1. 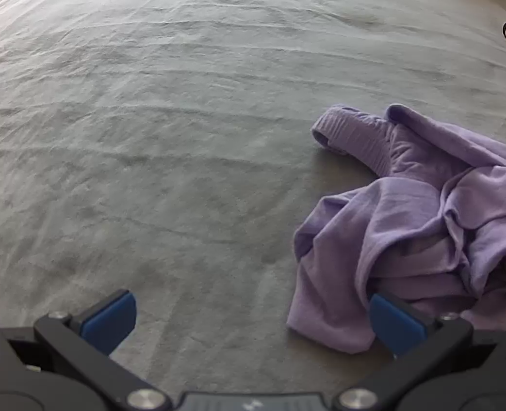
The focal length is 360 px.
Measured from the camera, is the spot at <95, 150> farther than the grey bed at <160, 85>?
Nope
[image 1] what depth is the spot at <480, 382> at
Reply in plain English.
About 5.8 centimeters from the camera.
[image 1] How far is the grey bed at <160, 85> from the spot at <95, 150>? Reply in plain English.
About 9.4 centimeters.
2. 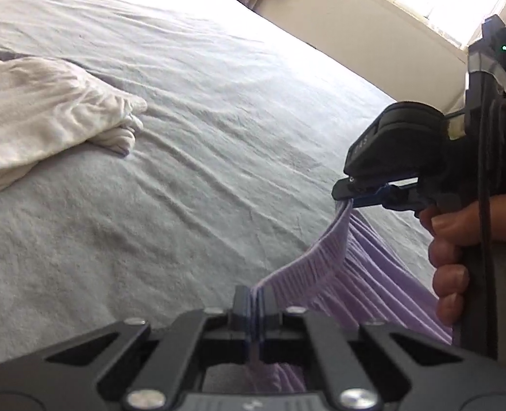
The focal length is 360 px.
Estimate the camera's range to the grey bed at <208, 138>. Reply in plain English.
I'd estimate 36.2 centimeters.
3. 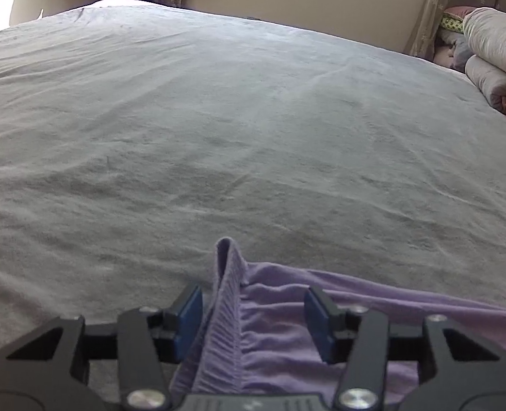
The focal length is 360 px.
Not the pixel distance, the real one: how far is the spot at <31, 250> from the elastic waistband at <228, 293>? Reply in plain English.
Approximately 12.6 centimeters.
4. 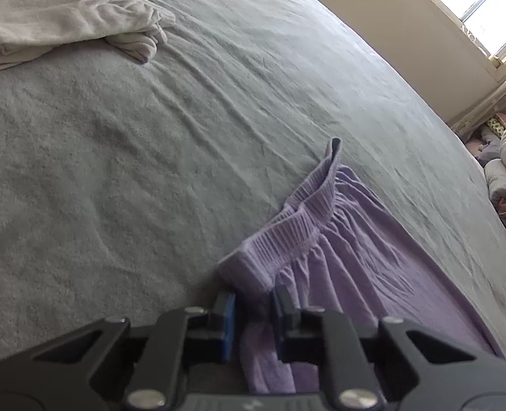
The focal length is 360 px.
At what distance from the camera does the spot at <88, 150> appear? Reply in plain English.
Approximately 17.2 centimeters.
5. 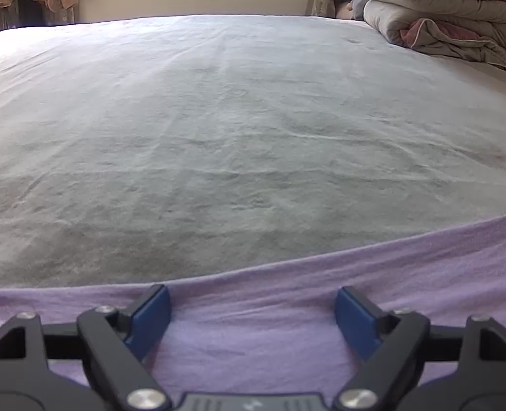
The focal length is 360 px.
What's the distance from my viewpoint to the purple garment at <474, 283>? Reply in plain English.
Estimated at 16.3 centimeters.
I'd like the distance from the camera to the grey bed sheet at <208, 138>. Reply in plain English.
Roughly 29.2 centimeters.
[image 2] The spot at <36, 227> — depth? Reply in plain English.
That's 18.7 centimeters.
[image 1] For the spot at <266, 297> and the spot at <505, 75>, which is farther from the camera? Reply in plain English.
I think the spot at <505, 75>.
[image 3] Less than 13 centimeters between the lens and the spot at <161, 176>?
Nope
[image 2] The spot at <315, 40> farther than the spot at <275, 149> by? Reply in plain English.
Looks like 192.2 centimeters.
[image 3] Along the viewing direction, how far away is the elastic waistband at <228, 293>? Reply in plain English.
Close to 17.9 centimeters.
